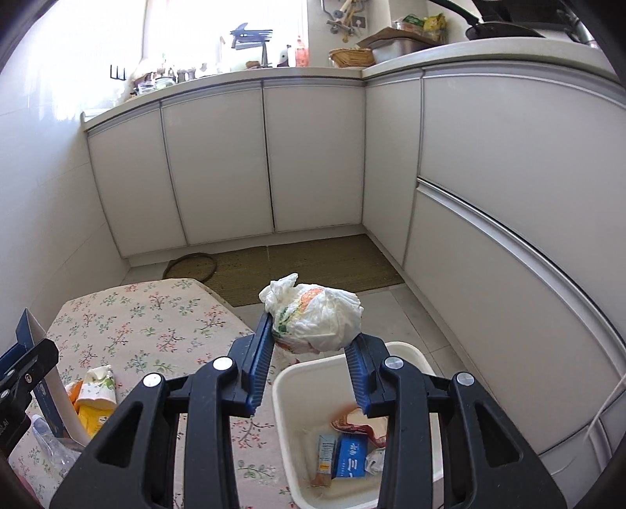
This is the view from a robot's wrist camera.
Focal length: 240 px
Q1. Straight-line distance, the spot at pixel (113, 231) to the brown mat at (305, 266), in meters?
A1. about 0.932 m

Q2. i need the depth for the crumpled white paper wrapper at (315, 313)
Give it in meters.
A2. about 0.098 m

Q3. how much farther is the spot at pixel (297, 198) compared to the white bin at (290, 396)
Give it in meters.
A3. about 0.671 m

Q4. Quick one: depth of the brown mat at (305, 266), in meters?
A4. about 0.978 m

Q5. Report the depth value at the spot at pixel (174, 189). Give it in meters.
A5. about 0.845 m

